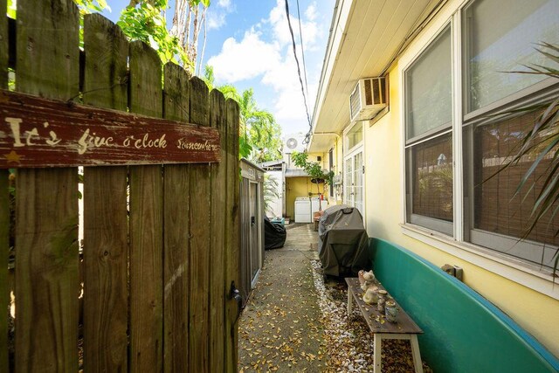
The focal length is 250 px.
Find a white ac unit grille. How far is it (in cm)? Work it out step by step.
Pixel: (368, 99)
Edge pixels: (353, 120), (382, 77)
Apparent size = sqrt((382 - 353)^2 + (120 - 77)^2) = 52 px
Physical size: about 61.1 cm
Distance from the camera = focal length * physical size / apparent size = 250 * 61.1 / 52 = 293.8 cm
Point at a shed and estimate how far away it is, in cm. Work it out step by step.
Pixel: (250, 225)
Edge pixels: (244, 302), (251, 162)
Apparent size = sqrt((251 - 244)^2 + (302 - 162)^2) = 140 px
Physical size: about 181.0 cm
Distance from the camera = focal length * physical size / apparent size = 250 * 181.0 / 140 = 323.2 cm
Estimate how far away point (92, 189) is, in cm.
105.9
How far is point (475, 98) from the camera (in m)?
1.807
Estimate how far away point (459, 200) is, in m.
1.866
